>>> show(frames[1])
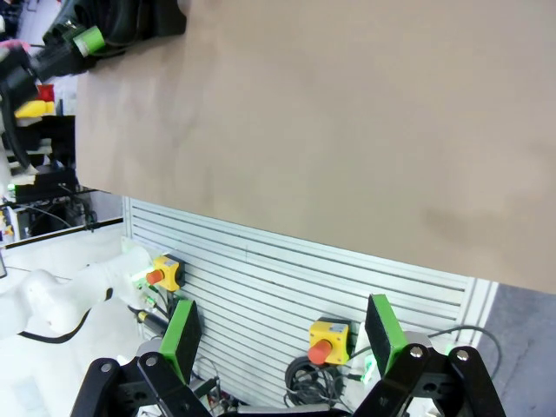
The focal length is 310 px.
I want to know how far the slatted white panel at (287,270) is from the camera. 67.4 cm
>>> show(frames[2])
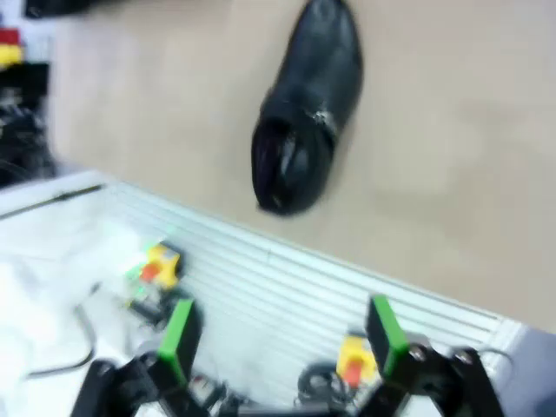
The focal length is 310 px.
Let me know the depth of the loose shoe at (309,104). 29.5 cm
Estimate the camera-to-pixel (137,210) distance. 76.7 cm
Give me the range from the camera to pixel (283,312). 66.0 cm
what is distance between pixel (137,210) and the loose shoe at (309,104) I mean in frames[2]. 62.6 cm
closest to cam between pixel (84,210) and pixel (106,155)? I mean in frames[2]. pixel (106,155)
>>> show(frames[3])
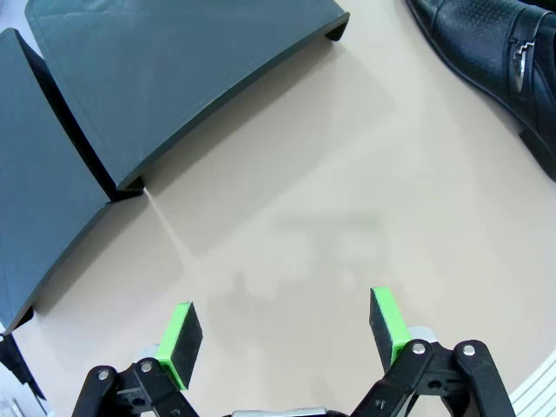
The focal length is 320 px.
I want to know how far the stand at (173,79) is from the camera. 19.8 cm
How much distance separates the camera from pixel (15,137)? 19.9 cm
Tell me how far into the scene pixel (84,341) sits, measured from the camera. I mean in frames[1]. 140.0 cm
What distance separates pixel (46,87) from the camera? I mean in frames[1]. 149.6 cm
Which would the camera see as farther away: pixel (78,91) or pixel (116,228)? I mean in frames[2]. pixel (116,228)
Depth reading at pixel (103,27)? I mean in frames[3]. 19.1 cm
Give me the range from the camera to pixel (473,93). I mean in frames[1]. 31.7 cm
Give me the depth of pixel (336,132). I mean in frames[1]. 42.2 cm
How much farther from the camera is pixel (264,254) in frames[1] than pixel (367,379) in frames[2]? 15.7 cm
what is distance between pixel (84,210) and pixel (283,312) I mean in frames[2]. 77.4 cm
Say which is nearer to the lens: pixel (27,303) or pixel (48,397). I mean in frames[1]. pixel (27,303)
